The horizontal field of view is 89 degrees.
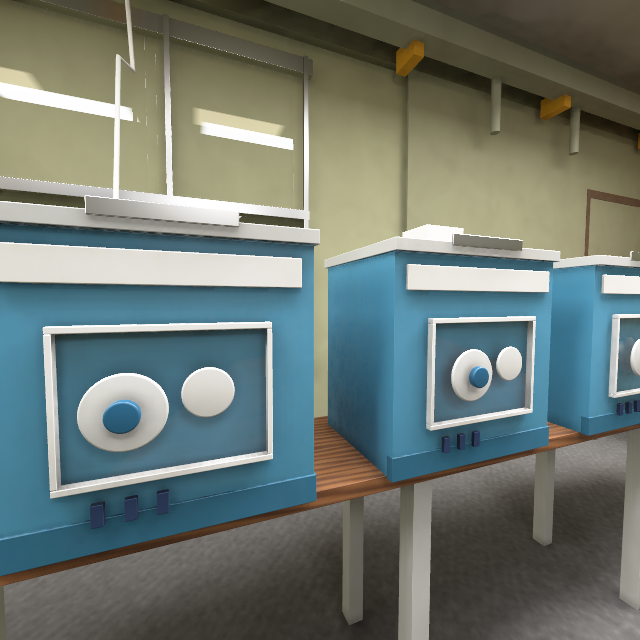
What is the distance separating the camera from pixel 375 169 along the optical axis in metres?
2.38

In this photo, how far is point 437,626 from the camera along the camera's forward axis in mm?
1233

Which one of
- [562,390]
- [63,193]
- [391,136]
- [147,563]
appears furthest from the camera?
[391,136]

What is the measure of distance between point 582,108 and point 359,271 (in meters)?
3.40

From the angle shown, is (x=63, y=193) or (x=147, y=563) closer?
(x=147, y=563)

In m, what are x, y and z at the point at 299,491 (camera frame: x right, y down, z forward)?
(-0.043, 0.364, 0.687)

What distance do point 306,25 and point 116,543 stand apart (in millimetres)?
2756

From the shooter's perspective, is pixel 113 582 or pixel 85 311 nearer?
pixel 85 311

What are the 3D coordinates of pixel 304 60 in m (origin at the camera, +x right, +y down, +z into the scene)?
(-0.100, -1.670, 2.084)

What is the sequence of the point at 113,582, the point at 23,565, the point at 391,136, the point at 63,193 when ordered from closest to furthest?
1. the point at 23,565
2. the point at 113,582
3. the point at 63,193
4. the point at 391,136

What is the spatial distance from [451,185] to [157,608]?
3.07 m

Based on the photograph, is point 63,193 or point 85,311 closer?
point 85,311

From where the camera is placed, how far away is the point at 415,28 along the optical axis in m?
2.02

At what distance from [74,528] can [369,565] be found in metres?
1.42

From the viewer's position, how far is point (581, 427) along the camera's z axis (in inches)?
42.00

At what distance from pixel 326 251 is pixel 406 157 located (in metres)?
1.00

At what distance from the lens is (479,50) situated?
221.8 cm

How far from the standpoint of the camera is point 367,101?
2.33 metres

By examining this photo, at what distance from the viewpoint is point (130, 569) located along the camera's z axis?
1.50 m

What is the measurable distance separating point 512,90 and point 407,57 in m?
1.23

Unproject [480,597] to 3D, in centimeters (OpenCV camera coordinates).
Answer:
(67.1, 116.1, 135.5)

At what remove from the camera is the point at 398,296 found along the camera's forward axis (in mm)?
759

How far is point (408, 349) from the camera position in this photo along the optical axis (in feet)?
2.55
